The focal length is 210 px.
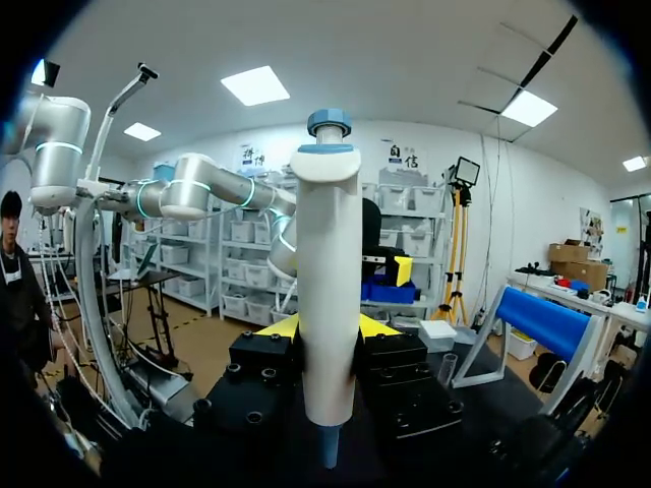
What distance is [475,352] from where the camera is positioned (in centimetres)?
36.2

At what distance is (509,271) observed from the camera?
206.6 cm

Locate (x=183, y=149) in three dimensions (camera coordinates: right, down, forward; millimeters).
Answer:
(-2703, -1626, 3046)

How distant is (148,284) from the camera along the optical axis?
0.99m

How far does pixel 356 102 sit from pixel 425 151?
102.8 cm

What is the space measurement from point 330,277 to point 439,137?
9.560 feet

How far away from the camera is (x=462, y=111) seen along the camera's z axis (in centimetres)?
180.8

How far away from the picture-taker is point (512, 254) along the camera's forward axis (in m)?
2.06

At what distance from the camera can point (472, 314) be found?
215.0 cm

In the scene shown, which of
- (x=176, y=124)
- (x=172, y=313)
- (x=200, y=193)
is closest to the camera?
(x=200, y=193)

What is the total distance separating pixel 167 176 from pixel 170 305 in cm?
197.4

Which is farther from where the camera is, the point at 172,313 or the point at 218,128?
the point at 218,128

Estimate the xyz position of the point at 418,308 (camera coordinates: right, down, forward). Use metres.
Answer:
(1.019, 0.812, 2.227)

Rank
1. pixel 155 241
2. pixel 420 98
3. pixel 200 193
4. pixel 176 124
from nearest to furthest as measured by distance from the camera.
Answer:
pixel 200 193 < pixel 420 98 < pixel 176 124 < pixel 155 241

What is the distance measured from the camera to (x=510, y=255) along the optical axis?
207.0 cm

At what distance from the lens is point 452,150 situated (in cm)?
224.2

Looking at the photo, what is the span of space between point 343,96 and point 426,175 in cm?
133.3

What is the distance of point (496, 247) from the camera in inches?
83.32

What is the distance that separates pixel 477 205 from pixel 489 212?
208 mm

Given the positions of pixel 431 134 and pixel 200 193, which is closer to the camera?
pixel 200 193

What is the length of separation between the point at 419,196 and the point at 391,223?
47.3 centimetres

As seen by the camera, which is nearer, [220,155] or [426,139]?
[426,139]

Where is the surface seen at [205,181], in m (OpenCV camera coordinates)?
(-0.337, -0.154, 0.501)
